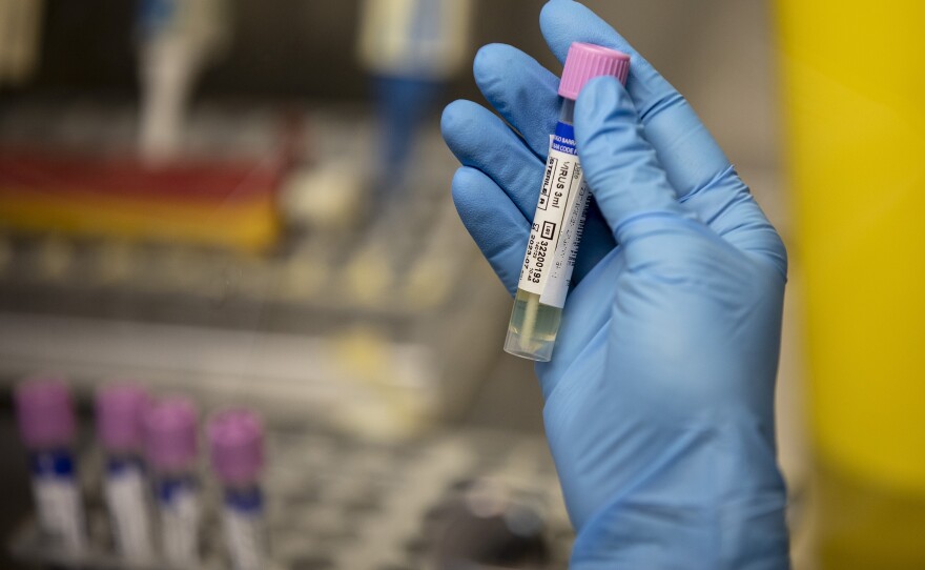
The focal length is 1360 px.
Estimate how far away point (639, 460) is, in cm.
30.9
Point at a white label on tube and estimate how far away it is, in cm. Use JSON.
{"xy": [556, 222], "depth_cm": 31.4}
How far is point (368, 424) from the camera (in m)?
0.49
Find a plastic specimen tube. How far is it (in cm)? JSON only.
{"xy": [558, 216], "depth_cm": 31.3}
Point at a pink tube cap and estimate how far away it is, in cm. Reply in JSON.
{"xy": [44, 412], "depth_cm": 41.1}
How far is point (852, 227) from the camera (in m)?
0.36
